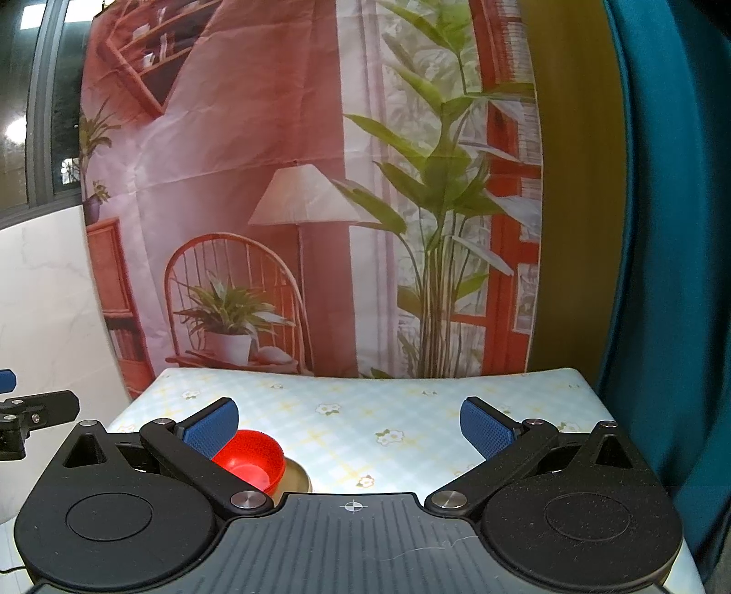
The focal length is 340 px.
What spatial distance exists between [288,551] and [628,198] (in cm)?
86.6

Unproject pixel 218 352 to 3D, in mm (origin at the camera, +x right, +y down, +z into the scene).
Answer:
(-361, 92, 877)

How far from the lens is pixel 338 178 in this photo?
65.0cm

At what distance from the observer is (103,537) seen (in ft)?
0.121

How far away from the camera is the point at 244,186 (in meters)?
0.694

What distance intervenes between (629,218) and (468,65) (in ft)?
1.594

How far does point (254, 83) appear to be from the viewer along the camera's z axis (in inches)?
23.57

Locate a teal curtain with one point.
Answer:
(675, 228)

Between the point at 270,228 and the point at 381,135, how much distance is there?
0.309m

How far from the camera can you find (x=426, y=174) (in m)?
0.613

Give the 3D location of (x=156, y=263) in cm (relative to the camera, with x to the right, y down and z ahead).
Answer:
(-53.5, -15.2, 82.0)

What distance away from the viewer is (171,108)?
646mm

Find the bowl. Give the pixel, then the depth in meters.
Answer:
(251, 459), 0.447 meters

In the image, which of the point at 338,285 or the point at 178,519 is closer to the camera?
the point at 178,519

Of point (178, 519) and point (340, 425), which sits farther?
point (340, 425)

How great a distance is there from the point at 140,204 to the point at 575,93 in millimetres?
1098

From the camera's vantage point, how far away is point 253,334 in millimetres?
831

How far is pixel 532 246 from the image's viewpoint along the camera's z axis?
2.020 ft

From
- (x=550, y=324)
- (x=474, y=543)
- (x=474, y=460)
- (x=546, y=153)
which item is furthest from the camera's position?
(x=550, y=324)
